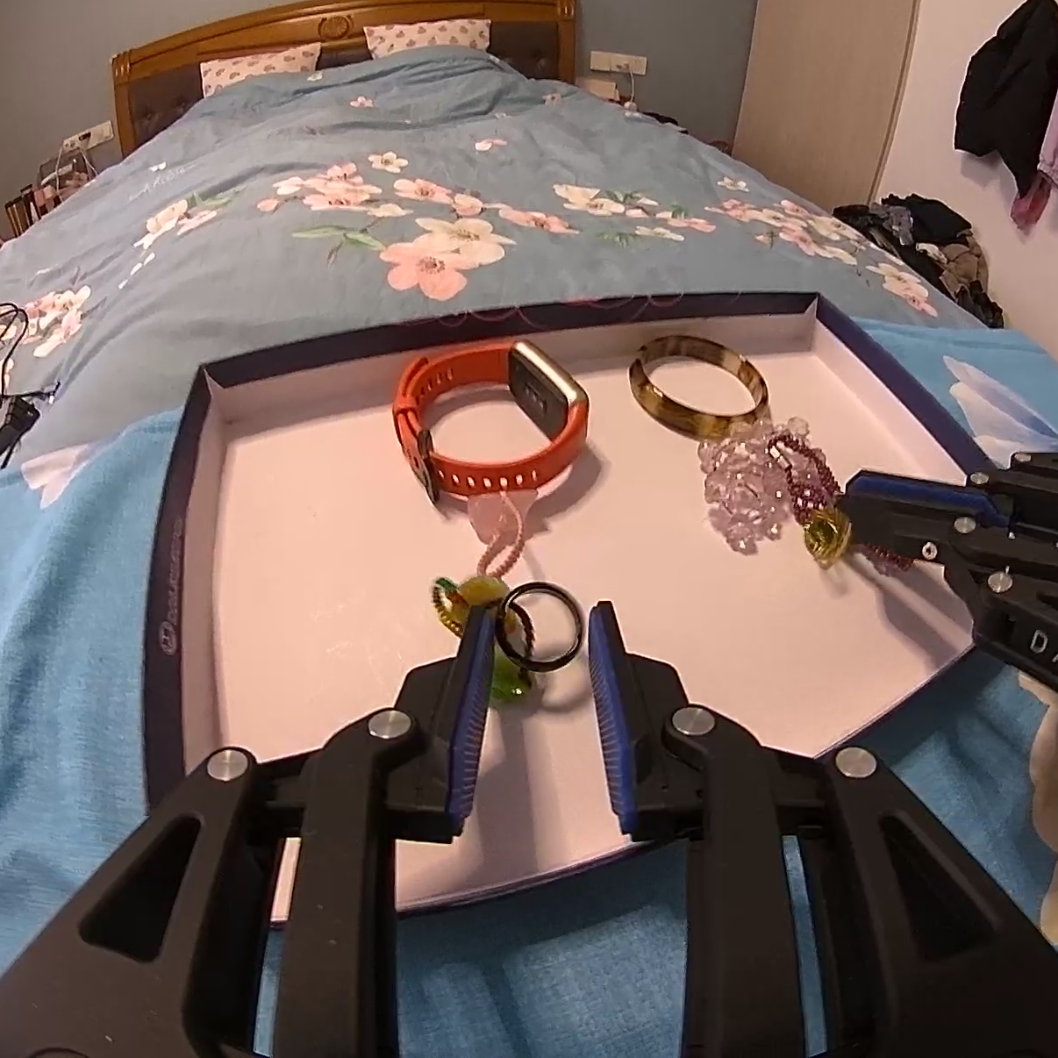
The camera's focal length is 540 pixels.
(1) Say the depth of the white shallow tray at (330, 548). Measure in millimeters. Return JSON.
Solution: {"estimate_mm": 161}
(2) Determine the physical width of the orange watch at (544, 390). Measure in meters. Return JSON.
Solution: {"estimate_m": 0.06}
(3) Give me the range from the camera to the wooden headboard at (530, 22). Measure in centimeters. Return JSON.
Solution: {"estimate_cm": 146}
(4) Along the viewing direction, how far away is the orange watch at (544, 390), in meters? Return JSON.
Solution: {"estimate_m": 0.19}
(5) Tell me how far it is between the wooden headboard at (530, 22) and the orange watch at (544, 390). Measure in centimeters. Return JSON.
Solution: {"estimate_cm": 211}
